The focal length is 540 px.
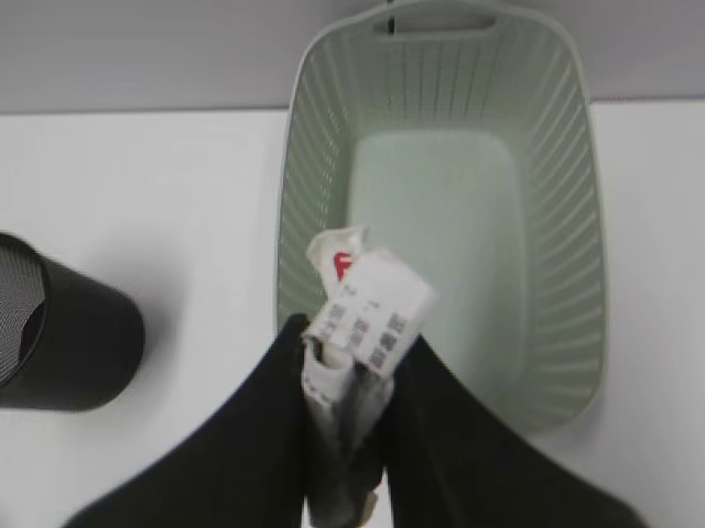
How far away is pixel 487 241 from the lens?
338 millimetres

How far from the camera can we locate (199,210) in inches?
14.14

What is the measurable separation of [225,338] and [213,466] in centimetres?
27.3

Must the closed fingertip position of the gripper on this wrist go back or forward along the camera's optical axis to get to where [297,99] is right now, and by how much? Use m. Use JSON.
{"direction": "forward", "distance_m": 0.164}

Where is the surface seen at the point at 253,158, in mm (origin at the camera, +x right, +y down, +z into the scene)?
(-69, -58, 370)

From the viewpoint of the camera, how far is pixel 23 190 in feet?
1.236

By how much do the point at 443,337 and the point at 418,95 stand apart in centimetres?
14.9

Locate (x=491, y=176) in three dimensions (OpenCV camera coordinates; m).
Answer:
(0.089, -0.044, 0.352)

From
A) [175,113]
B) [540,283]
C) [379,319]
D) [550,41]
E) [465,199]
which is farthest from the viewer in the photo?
[175,113]

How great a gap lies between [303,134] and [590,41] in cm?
17.0

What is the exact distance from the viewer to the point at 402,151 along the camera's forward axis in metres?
0.362

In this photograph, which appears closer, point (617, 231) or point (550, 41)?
point (550, 41)

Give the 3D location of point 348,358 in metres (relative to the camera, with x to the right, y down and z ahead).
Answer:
(-0.001, 0.019, 0.091)

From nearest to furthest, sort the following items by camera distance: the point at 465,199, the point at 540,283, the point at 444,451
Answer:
1. the point at 444,451
2. the point at 540,283
3. the point at 465,199

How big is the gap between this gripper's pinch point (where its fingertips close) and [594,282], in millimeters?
177

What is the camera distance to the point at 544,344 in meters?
0.297

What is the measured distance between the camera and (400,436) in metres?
0.091

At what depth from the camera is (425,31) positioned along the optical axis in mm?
292

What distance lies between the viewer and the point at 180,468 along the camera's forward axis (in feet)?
0.219

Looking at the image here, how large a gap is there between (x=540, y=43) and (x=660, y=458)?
9.11 inches

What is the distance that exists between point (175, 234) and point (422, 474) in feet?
1.031

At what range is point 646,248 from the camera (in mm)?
328

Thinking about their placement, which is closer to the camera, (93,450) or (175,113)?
(93,450)

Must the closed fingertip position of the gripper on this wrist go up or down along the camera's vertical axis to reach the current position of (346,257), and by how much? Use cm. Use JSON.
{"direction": "up", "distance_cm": 2.3}

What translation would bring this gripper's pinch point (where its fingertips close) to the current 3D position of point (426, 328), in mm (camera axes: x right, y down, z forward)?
(44, 25, 202)

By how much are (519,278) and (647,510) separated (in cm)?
13.8
